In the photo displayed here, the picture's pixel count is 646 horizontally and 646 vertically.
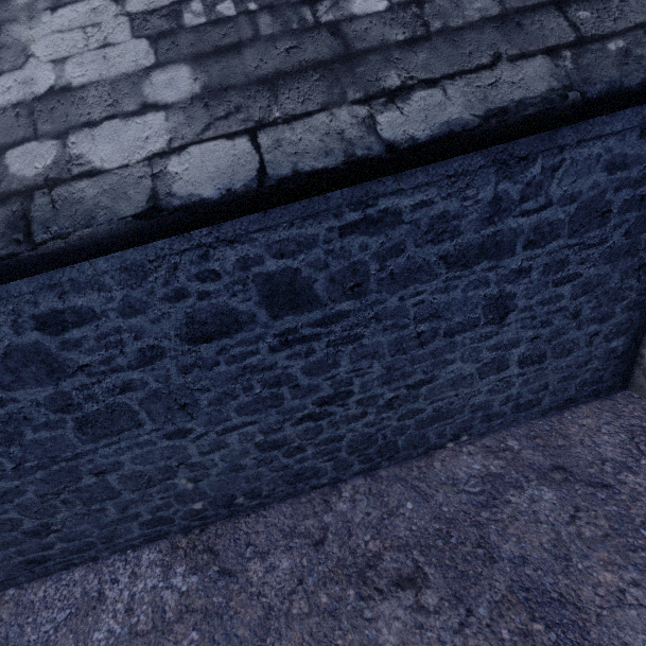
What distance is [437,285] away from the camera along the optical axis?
97.9 inches

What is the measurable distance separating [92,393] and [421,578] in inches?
110

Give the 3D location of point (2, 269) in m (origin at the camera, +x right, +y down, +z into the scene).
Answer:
(-1.65, -0.28, 1.78)

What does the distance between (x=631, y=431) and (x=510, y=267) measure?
2143mm

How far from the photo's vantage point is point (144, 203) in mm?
1762

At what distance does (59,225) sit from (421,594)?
3334 mm

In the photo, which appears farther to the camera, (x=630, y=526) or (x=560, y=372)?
(x=560, y=372)

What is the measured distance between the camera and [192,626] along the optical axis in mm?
2679

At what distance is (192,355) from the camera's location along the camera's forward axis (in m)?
2.41

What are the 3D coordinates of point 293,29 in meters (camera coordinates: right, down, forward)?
(-0.18, -1.80, 2.08)

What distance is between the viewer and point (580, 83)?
184cm

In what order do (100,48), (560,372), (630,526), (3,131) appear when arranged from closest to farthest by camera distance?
(3,131) < (100,48) < (630,526) < (560,372)

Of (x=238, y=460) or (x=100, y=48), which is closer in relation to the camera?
(x=100, y=48)

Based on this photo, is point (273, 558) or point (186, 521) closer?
point (273, 558)

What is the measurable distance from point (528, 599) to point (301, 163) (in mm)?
3199

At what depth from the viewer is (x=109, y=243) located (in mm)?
1811

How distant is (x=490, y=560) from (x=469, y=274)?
2.18 meters

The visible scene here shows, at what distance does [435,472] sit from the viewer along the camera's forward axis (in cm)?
325

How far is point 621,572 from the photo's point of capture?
233 cm

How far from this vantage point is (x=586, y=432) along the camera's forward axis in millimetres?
3228

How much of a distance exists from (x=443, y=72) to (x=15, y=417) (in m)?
3.56

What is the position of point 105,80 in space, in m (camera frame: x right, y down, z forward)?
(-1.29, -1.44, 2.04)

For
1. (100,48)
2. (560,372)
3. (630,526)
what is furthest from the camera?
(560,372)
